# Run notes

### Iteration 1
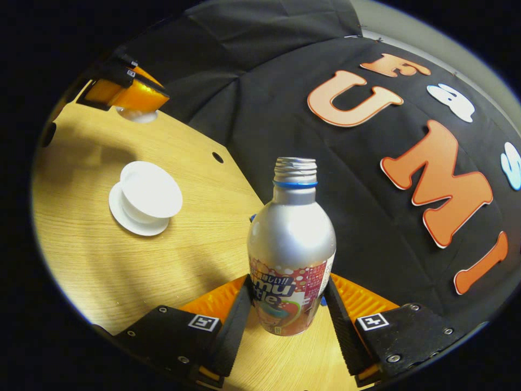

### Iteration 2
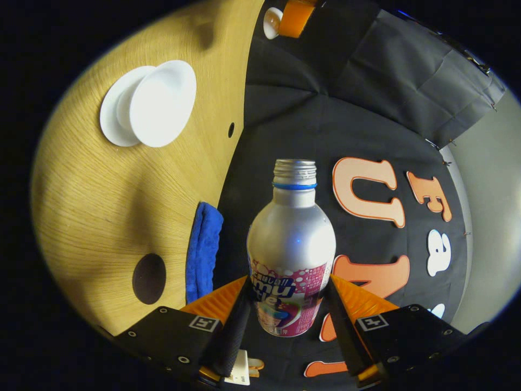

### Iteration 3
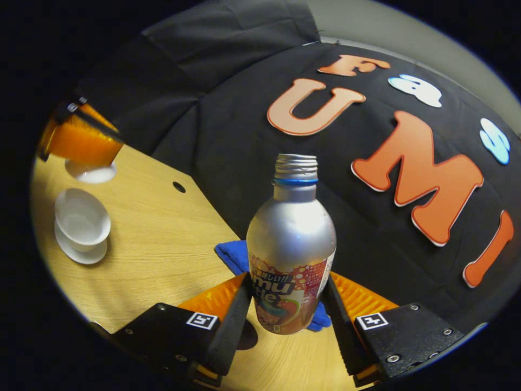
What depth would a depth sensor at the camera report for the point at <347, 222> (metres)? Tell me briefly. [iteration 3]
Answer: Somewhere near 0.377 m.
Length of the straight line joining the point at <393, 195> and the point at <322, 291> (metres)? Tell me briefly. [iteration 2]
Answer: Best guess: 0.609 m.
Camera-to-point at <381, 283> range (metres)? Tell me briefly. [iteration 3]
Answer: I'd say 0.303 m.
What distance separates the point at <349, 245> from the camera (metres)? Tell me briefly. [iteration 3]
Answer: It's about 0.365 m away.
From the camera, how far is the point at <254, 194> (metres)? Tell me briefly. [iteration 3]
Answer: Its depth is about 0.510 m.
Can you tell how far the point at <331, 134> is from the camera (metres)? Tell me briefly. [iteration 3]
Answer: I'd estimate 0.419 m.
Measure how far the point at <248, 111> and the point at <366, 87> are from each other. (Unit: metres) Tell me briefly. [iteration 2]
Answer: roughly 0.577 m
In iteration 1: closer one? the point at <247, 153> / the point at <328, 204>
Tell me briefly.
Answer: Going with the point at <328, 204>.
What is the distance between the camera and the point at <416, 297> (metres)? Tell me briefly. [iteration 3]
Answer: Somewhere near 0.230 m.
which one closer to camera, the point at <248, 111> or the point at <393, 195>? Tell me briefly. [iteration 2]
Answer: The point at <393, 195> is closer.
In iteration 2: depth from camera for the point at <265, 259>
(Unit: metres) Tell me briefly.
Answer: It's about 0.093 m away.
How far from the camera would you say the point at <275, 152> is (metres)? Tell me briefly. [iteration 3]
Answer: It's 0.494 m away.
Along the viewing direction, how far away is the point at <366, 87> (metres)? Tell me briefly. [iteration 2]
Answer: 0.567 m from the camera.
